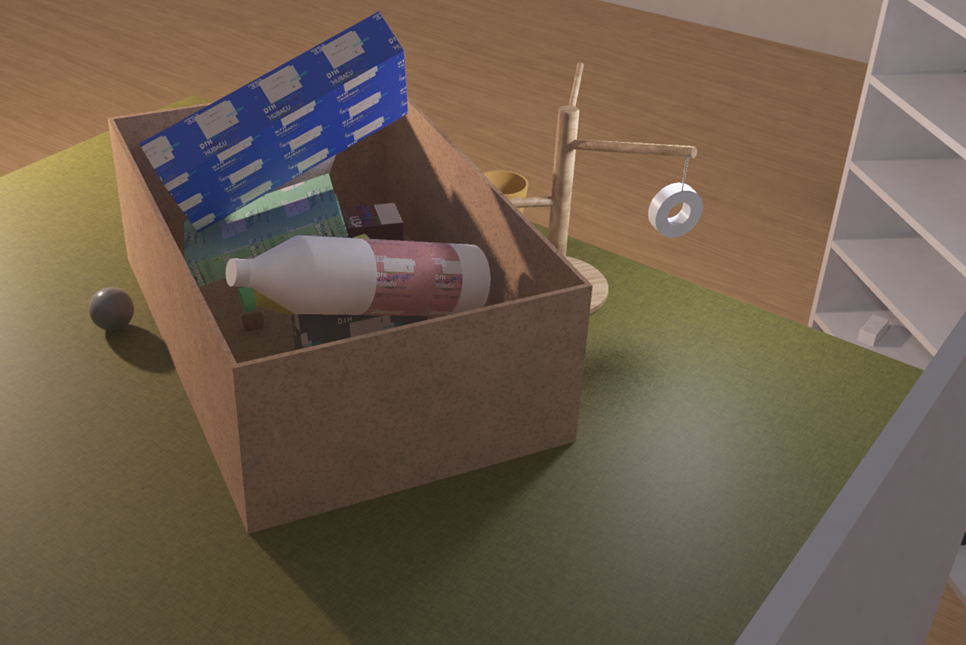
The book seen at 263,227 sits 1.49 metres from the camera.
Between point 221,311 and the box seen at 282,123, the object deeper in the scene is point 221,311.
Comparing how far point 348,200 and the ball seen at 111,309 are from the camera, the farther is point 348,200.
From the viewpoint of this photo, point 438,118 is 3.70 metres away.
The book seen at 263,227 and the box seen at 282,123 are 0.17 metres apart.
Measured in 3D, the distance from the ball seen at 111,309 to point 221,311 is 0.15 metres.
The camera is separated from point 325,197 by 1.51 metres.
